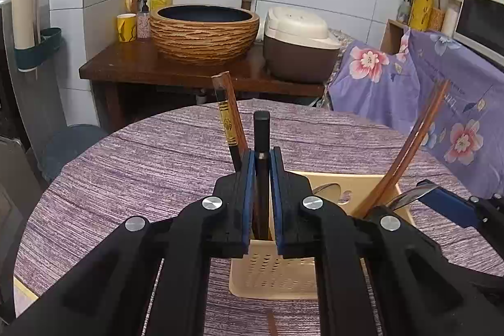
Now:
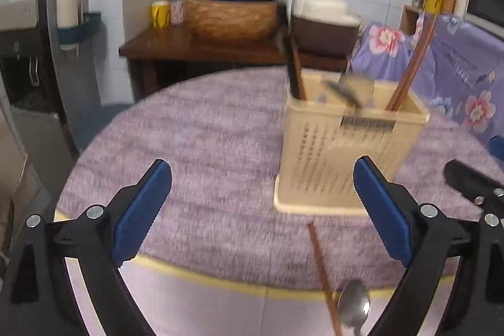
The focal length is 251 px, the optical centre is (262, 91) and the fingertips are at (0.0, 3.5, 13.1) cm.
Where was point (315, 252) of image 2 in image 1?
out of view
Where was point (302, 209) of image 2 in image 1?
[260, 296]
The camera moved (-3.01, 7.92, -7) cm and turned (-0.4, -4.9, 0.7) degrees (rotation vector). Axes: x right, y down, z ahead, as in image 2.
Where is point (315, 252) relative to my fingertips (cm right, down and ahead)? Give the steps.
Same point in image 1: out of view, so can't triangulate
Depth by eye ≈ 22.8 cm
Right of the camera ≈ 5.7 cm
Down from the camera ≈ 17.5 cm
From the fingertips = (right, down, depth) - fingertips = (5.7, 17.5, 22.8) - (0.0, 3.5, 13.1) = (5.7, 14.0, 9.7) cm
Between the fingers? no
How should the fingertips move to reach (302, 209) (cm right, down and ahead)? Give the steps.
Same point in image 1: (260, 296)
Lens distortion: too large to triangulate
Depth by eye ≈ 27.9 cm
Right of the camera ≈ 4.9 cm
Down from the camera ≈ 14.4 cm
From the fingertips = (right, down, depth) - fingertips = (4.9, 14.4, 27.9) - (0.0, 3.5, 13.1) = (4.9, 10.9, 14.8) cm
Between the fingers? no
